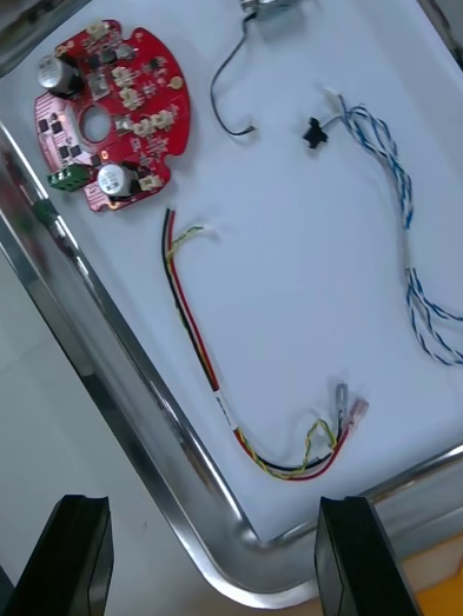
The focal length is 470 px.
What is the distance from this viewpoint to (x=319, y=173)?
0.764ft

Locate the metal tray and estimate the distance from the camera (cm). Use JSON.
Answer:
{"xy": [48, 296], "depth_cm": 23.2}

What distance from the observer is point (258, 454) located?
259mm

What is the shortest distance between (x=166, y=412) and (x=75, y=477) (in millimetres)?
76

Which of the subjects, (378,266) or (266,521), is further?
(266,521)

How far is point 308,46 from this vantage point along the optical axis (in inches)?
8.83

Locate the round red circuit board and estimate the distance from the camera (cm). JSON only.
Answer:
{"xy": [111, 132], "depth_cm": 23.4}

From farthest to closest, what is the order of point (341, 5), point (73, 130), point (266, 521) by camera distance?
point (266, 521) → point (73, 130) → point (341, 5)

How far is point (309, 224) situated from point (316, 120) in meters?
0.052

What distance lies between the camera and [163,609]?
286 mm

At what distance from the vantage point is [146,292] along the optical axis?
253 mm

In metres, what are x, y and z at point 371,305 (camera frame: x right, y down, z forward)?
(0.071, -0.001, 0.239)

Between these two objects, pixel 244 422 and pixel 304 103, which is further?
pixel 244 422

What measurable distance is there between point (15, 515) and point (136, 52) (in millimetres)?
279

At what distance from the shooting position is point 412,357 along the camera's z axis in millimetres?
241

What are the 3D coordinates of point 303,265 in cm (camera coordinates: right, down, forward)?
(3.7, -2.2, 24.1)

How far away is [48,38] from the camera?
0.237m

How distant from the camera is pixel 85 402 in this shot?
0.890 ft

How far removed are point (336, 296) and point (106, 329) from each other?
0.403ft
